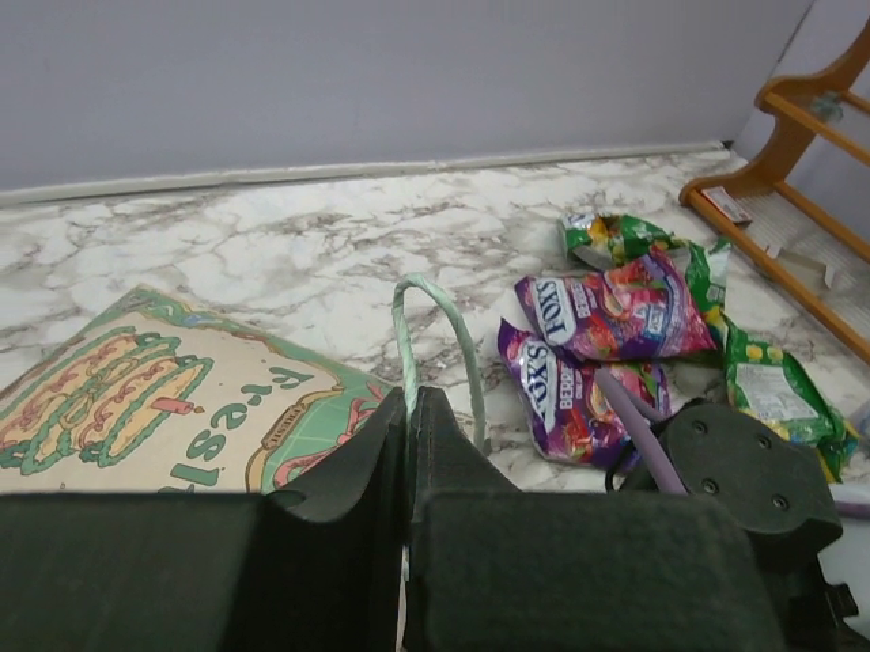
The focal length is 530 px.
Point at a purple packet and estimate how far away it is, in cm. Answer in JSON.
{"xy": [632, 311], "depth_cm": 46.4}
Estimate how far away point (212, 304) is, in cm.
49.7
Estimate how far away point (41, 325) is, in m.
0.455
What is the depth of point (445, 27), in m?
0.608
